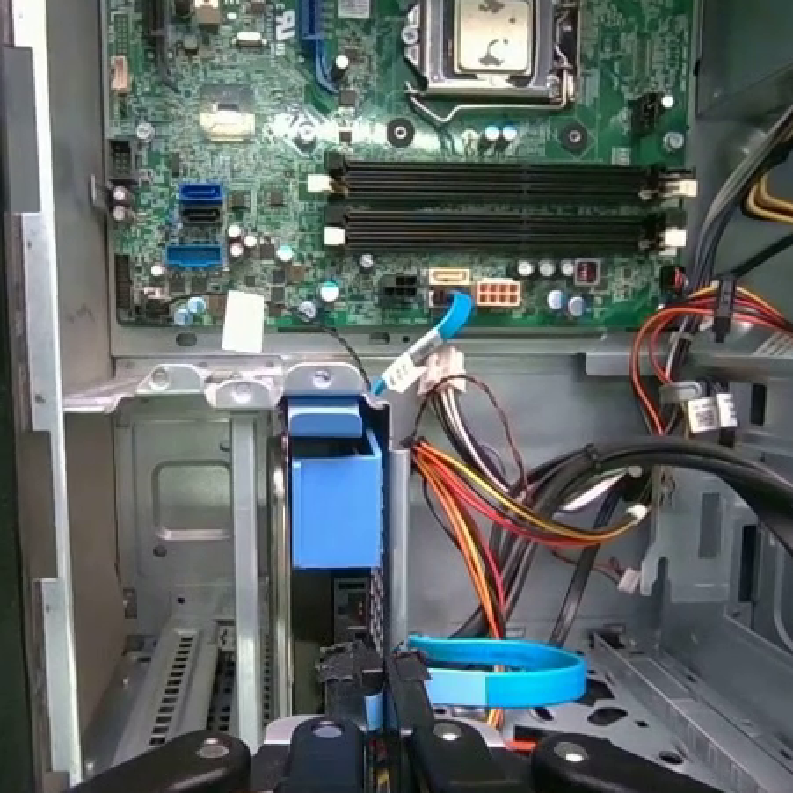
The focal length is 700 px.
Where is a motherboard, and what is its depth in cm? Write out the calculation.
Location: (352, 153)
Edge pixels: (108, 156), (684, 156)
Size in the image = 684 - 108 = 576 px
True size: about 24.7 cm
Depth = focal length * true size / size in the image = 700 * 24.7 / 576 = 30.0 cm
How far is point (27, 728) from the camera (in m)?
0.146
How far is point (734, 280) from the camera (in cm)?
27.5
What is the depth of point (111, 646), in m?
0.282
